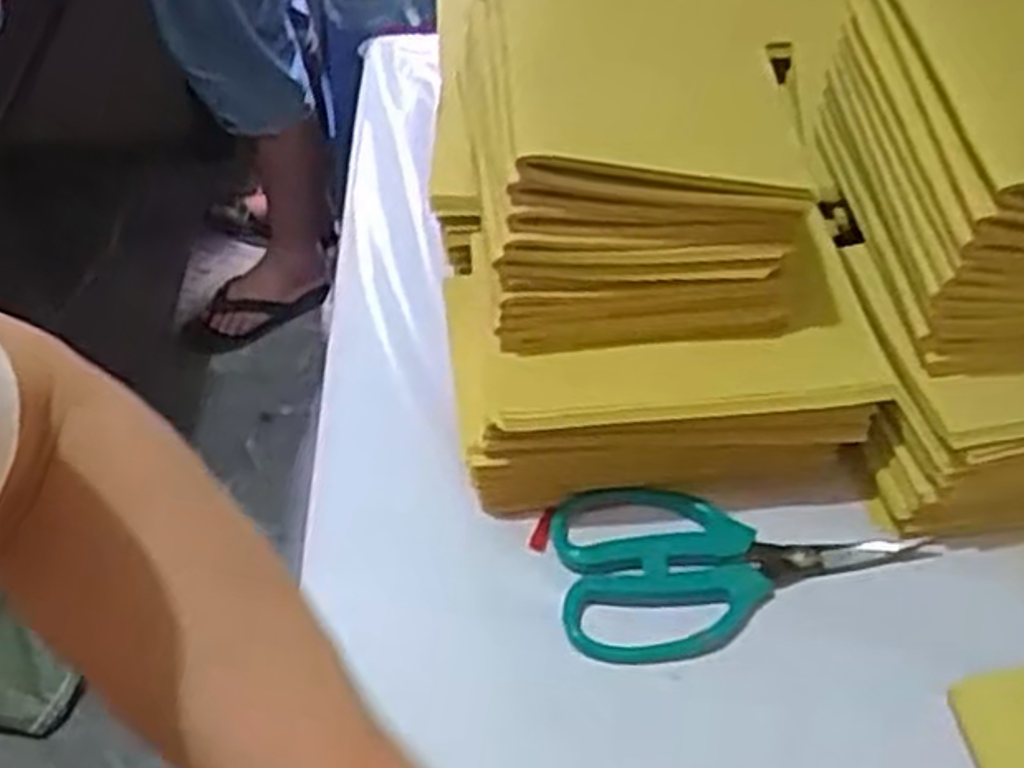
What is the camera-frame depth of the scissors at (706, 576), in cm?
48.1
